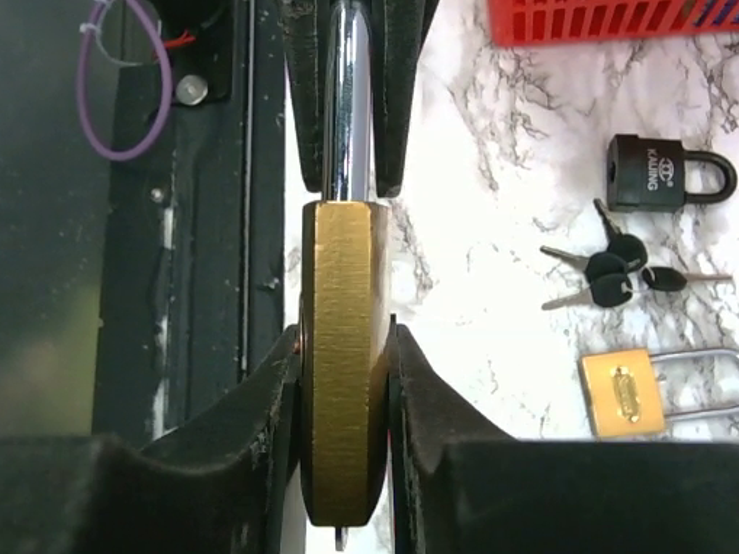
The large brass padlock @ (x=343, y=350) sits 0.093 m from the camera.
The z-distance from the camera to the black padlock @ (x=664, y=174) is 0.402 m.
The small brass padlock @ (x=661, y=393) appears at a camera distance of 0.395 m.
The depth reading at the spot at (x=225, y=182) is 0.493 m.
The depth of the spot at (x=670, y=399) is 0.394 m.
